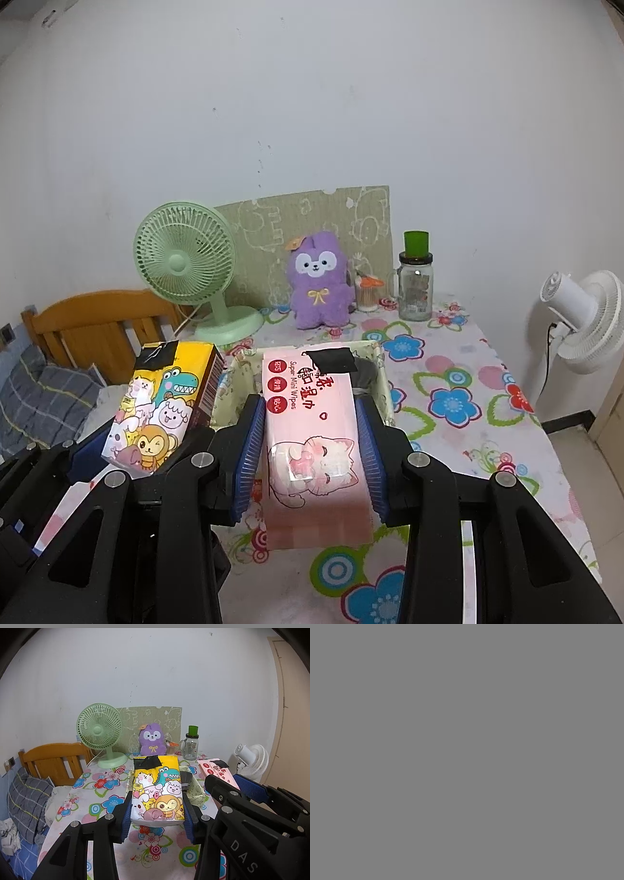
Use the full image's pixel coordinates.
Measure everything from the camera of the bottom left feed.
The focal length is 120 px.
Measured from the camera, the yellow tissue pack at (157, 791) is 108 millimetres away.
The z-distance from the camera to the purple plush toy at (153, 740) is 624 millimetres.
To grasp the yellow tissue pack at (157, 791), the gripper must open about 46 millimetres.
